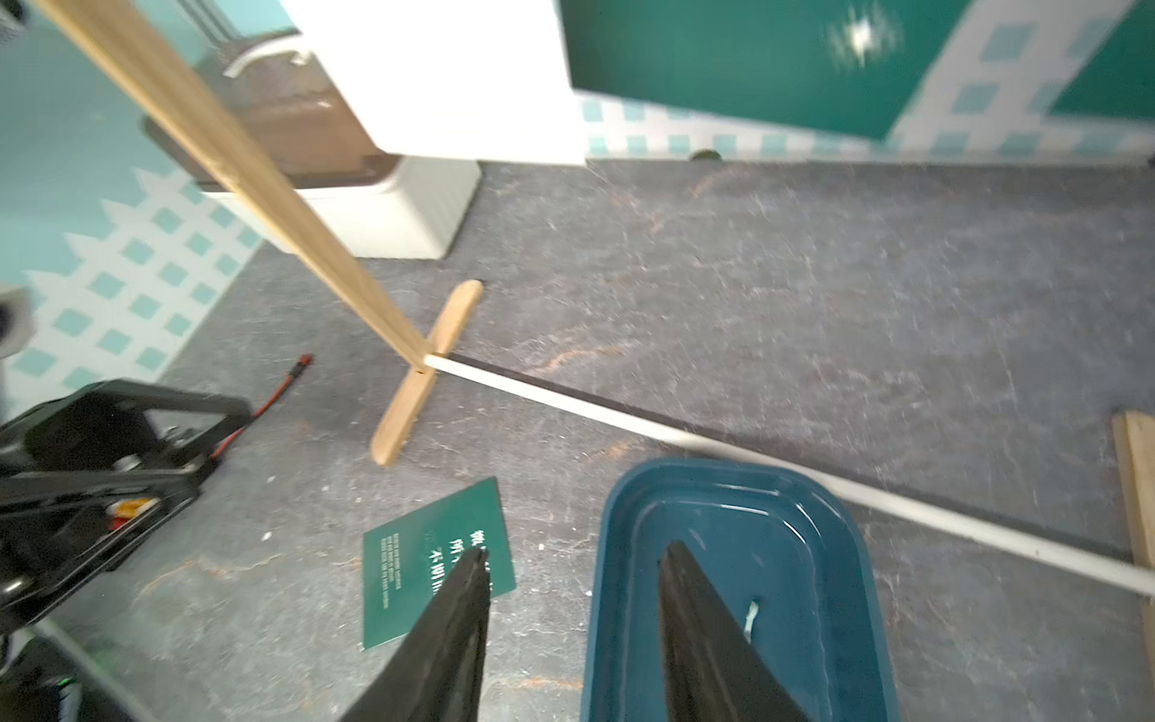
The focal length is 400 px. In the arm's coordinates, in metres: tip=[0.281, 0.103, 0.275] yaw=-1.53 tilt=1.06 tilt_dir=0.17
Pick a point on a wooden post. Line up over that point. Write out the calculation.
Wooden post: pixel (118, 38)
Where the gripper would land: (653, 618)
Offset right in the picture: about -0.203 m
Offset up in the picture: about 0.203 m
Picture right, in the arm's axes = (cos(yaw), sin(yaw)) = (cos(-1.53), sin(-1.53)) = (0.041, -0.999)
Picture up, in the arm's axes = (-sin(yaw), cos(yaw)) = (0.999, 0.041)
Move = offset right * picture right + offset up * picture up = -0.203 * (0.041, -0.999) + 0.203 * (0.999, 0.041) = (0.194, 0.211) m
New position = tip + move = (0.281, 0.103) + (0.194, 0.211) = (0.475, 0.314) m
Length of the move = sqrt(0.194^2 + 0.211^2) = 0.287 m
Lined up already (within 0.02 m)? 0.287 >= 0.02, so no
